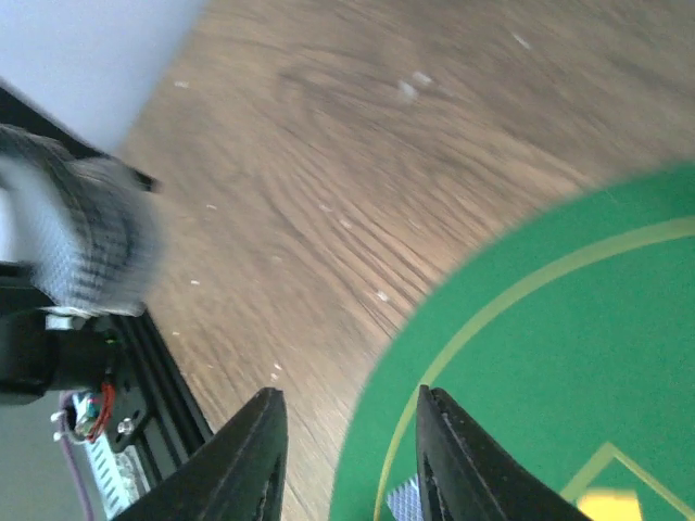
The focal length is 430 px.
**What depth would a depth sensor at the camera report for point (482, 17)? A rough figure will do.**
31 centimeters

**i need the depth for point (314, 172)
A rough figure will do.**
37 centimeters

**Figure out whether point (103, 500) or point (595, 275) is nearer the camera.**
point (595, 275)

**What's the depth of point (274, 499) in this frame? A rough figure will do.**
6 centimeters

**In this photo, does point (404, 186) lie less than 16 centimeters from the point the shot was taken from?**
nope

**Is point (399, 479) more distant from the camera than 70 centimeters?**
nope

